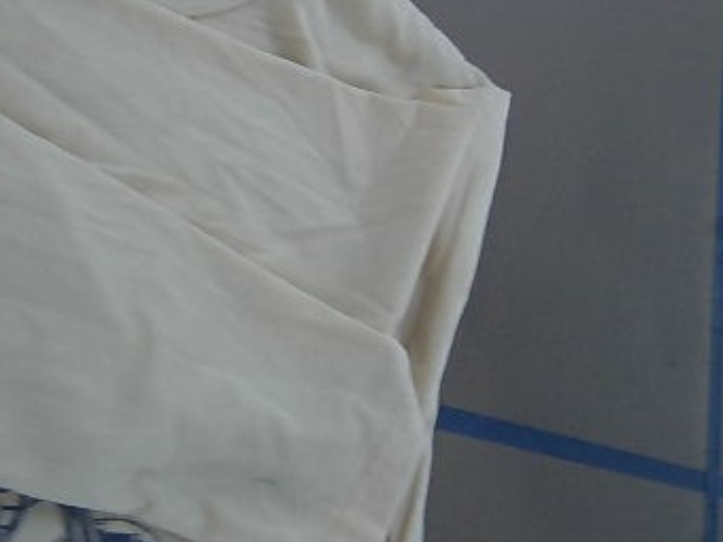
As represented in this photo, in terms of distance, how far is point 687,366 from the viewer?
1.648 ft

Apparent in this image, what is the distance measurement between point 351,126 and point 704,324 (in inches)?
9.31

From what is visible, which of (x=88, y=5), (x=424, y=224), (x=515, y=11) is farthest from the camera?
(x=515, y=11)

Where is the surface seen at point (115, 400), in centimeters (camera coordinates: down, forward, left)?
(4.1, 31.8, 7.8)

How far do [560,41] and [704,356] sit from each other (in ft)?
0.58

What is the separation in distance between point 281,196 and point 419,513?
0.13 m

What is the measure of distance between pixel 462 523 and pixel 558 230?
14.0 cm

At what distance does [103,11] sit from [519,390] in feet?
0.77

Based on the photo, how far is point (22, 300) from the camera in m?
0.30

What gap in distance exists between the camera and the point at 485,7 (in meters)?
0.45

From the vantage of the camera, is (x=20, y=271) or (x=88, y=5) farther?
(x=88, y=5)

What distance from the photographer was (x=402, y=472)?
1.211ft

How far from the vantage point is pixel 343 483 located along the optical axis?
36.1cm

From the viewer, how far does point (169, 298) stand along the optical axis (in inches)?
13.07

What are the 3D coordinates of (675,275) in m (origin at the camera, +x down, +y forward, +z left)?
(0.002, 0.504, -0.157)

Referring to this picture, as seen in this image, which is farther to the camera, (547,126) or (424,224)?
(547,126)

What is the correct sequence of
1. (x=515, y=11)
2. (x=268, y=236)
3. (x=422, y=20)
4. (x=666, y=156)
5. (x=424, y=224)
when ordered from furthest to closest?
1. (x=666, y=156)
2. (x=515, y=11)
3. (x=422, y=20)
4. (x=424, y=224)
5. (x=268, y=236)

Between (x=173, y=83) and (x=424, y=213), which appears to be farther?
(x=424, y=213)

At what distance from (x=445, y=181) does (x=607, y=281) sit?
0.401ft

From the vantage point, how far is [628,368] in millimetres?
476

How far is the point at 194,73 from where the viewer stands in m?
0.35

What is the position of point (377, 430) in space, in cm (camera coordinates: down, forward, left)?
(5.8, 36.6, -0.6)

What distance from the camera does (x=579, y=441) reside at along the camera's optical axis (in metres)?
0.45
